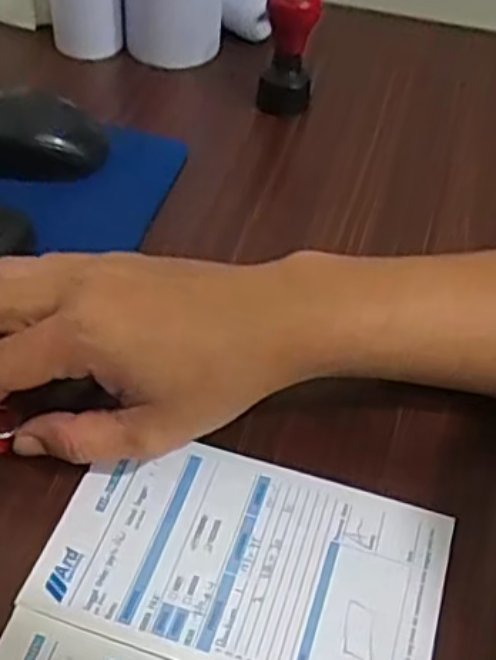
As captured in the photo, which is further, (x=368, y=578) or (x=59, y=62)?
(x=59, y=62)

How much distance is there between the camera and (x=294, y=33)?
1.791 ft

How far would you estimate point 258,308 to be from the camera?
338 mm

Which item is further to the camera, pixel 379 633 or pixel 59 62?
pixel 59 62

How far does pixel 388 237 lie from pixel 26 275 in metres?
0.589

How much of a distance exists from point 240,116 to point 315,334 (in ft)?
1.108

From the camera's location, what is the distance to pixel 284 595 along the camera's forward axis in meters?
0.317

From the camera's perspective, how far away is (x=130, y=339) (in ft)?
1.020

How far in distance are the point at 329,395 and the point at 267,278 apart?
7.7cm

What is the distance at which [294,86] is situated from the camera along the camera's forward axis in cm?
57.6

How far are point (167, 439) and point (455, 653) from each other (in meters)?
0.226

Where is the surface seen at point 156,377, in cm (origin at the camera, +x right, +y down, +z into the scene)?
(-3.7, 2.0, 31.7)

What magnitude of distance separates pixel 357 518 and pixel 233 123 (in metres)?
0.373

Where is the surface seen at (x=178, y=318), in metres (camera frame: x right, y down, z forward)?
(-0.028, -0.003, 0.323)

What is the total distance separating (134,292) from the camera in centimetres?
32.3

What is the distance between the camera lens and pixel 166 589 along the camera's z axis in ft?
1.028

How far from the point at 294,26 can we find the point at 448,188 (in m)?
0.319

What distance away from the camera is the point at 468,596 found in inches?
16.87

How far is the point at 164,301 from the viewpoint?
0.326 meters

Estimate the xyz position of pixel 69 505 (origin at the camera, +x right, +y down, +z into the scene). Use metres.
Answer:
(-0.079, 0.078, 0.339)
